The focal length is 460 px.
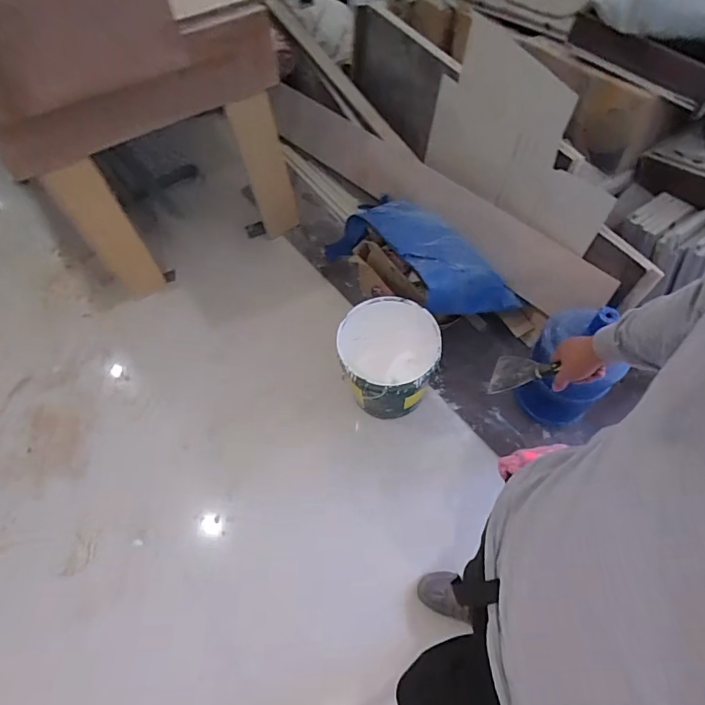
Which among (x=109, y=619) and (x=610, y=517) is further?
(x=109, y=619)

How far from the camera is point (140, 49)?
1.083 meters

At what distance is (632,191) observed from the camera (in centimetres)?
142.7

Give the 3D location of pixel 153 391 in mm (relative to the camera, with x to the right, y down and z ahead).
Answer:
(-658, 133, 1598)

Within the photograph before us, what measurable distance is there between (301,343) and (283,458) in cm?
40.9

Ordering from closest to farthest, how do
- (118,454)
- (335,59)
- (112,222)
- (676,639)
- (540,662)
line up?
(676,639) < (540,662) < (118,454) < (112,222) < (335,59)

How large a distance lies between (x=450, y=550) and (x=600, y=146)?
4.367ft

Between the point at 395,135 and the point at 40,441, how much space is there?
1650 millimetres

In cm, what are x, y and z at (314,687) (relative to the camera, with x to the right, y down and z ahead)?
(-9.4, 88.8, 121.8)

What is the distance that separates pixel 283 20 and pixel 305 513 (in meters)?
1.855

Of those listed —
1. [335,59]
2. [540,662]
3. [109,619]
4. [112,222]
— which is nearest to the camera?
[540,662]

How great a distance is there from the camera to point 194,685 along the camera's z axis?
1.188 m

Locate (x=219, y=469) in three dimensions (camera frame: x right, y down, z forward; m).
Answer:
(-0.400, 0.361, 1.440)

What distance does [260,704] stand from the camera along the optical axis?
1181 millimetres

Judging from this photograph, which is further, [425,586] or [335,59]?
[335,59]

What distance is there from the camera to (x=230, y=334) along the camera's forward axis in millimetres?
1705

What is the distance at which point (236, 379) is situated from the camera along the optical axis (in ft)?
5.231

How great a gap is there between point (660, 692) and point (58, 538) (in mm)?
1530

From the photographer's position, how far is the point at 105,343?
1.650m

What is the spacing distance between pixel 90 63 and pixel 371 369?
1073mm

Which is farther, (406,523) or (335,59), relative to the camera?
(335,59)

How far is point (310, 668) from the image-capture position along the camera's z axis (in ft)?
4.082

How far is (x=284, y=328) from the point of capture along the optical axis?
1.705 metres
